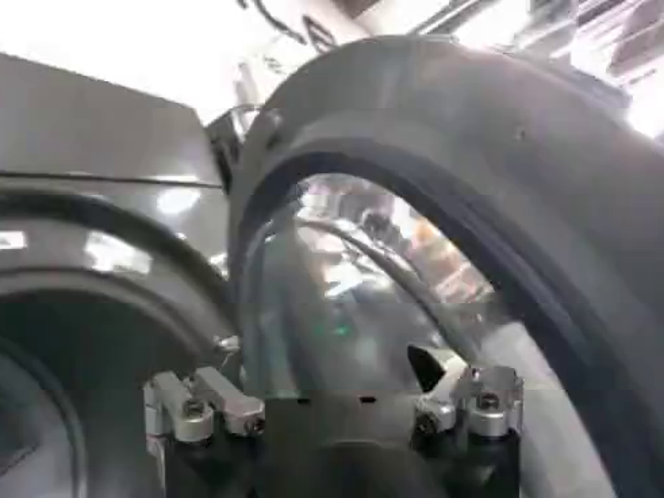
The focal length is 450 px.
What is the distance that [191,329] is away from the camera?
20.02 inches

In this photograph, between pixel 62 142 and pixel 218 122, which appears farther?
pixel 218 122

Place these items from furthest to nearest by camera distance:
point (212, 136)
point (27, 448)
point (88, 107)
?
point (212, 136)
point (88, 107)
point (27, 448)

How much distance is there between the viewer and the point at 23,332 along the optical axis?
0.39 metres

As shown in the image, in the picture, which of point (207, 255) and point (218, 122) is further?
point (218, 122)

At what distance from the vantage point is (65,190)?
17.10 inches

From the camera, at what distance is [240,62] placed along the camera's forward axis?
2564 mm

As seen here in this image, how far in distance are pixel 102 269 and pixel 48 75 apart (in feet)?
0.75

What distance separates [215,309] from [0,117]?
0.29m

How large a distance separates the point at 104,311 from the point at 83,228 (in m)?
0.09

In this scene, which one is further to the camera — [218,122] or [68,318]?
[218,122]

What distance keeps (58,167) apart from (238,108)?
1.388 ft

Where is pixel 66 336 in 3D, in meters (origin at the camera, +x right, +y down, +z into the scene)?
(-0.259, 0.085, 0.420)

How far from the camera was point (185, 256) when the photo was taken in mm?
524

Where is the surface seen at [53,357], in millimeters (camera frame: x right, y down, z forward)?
(-271, 106, 416)

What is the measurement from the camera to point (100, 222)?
1.482ft

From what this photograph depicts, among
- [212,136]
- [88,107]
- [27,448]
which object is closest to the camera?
[27,448]

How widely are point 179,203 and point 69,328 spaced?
214mm

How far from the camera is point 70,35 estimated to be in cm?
168.5

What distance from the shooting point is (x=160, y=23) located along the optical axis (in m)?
2.21

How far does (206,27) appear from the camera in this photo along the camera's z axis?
2562 mm

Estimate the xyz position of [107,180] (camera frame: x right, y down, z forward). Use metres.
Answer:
(-0.252, -0.076, 0.487)

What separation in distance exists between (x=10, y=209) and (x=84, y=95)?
0.19 metres
